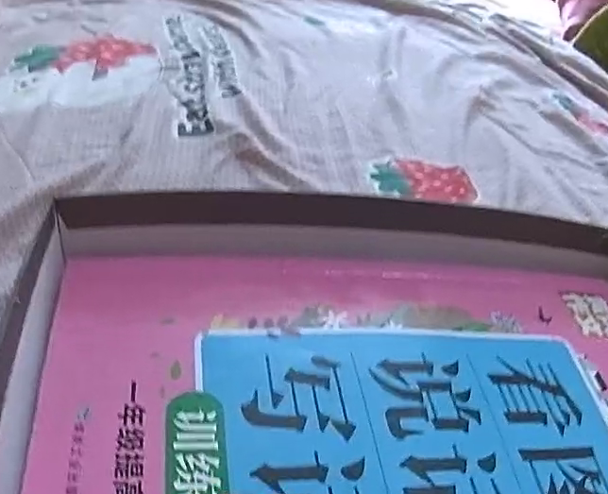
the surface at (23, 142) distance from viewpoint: 32 cm
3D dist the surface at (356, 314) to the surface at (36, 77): 32 cm
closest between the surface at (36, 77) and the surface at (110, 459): the surface at (110, 459)
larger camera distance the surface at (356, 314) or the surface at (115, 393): the surface at (356, 314)
